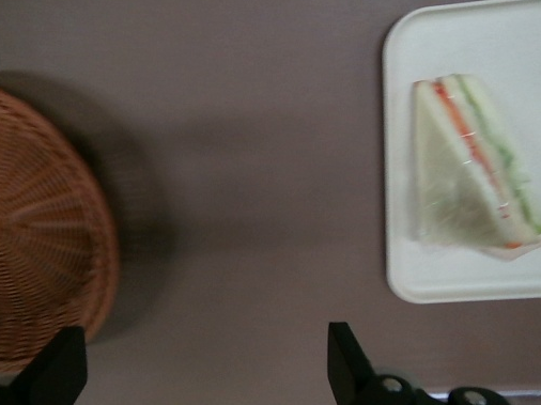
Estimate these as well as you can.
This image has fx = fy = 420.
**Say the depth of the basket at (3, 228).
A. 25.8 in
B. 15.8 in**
B

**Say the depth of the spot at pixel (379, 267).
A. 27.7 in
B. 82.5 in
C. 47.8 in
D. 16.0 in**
D

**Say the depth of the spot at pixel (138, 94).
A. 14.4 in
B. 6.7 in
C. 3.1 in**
A

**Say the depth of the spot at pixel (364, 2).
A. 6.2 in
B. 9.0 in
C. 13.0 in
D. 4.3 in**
C

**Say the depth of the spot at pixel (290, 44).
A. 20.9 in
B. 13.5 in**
B

